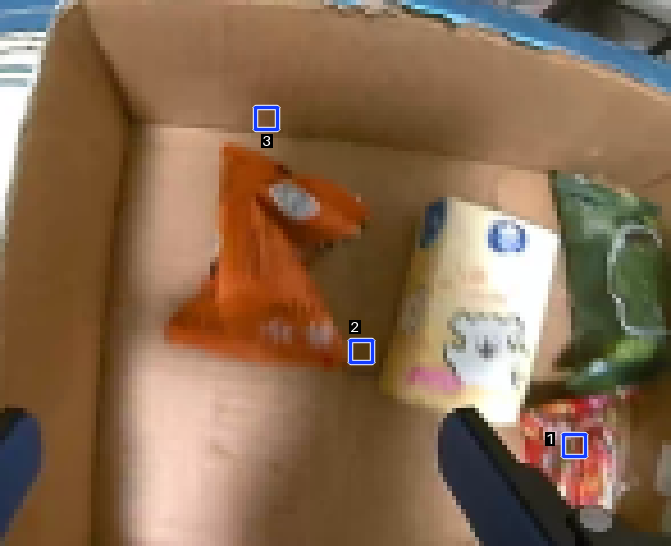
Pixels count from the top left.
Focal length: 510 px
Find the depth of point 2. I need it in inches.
9.8
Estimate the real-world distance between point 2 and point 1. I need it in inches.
5.0
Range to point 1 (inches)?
9.3
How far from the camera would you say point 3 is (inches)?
9.1
